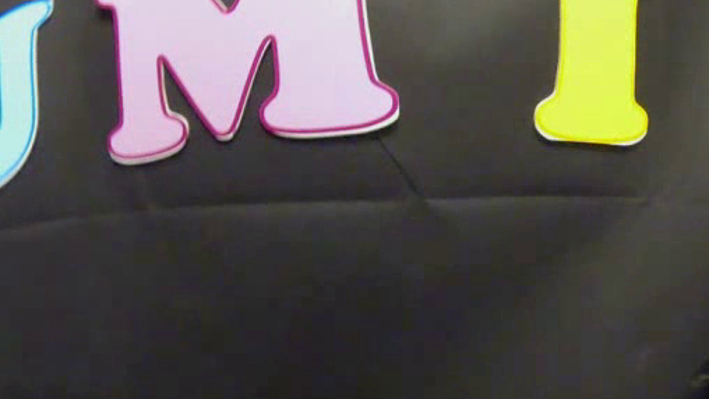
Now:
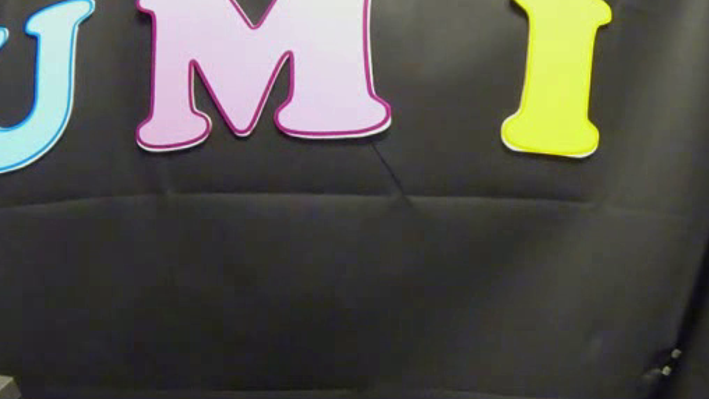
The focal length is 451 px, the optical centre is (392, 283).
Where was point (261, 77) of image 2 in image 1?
[241, 69]
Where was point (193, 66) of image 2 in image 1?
[162, 62]
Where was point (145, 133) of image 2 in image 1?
[117, 143]
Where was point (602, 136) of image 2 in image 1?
[650, 119]
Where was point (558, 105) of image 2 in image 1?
[599, 84]
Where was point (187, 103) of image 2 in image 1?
[160, 106]
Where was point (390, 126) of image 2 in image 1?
[398, 117]
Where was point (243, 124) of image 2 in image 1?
[224, 126]
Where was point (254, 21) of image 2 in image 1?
[227, 4]
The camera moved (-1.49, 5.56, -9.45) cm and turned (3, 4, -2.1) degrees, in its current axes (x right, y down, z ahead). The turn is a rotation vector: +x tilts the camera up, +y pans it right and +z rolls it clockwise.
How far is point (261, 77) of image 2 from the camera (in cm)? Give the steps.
Same point in image 1: (241, 69)
Lens distortion: too large to triangulate
Estimated depth ≈ 53.4 cm
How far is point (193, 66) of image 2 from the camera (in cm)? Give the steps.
Same point in image 1: (162, 62)
Lens distortion: too large to triangulate
Estimated depth ≈ 51.3 cm
